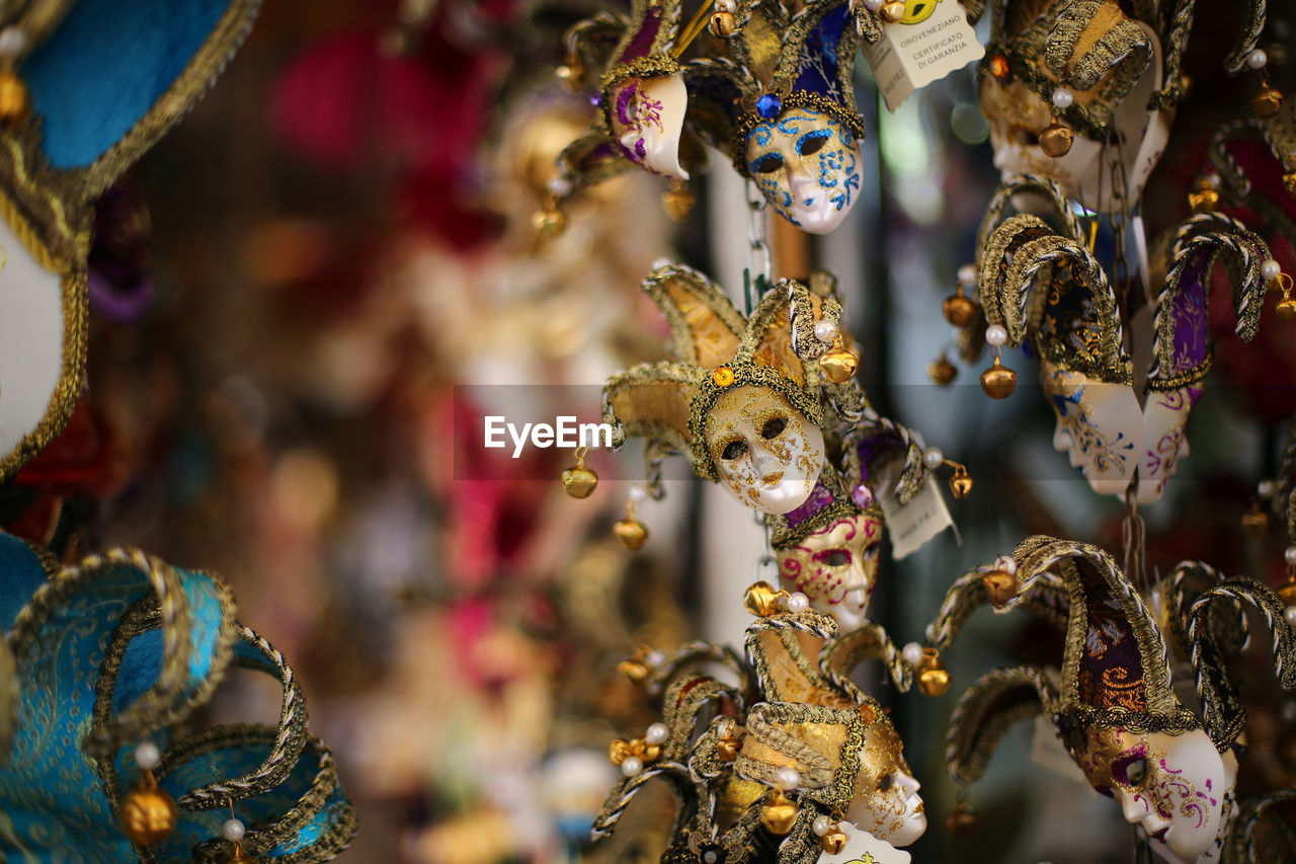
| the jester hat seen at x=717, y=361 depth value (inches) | 18.4 |
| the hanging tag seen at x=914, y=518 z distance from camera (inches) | 19.0 |
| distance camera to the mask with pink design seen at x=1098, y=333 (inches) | 18.5 |
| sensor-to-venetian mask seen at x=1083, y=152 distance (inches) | 19.2 |
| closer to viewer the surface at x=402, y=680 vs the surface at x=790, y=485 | surface at x=790, y=485 |
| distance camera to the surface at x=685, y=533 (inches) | 24.4 |
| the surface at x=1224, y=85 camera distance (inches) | 21.2 |
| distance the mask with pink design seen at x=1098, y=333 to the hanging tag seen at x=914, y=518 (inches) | 3.6 |
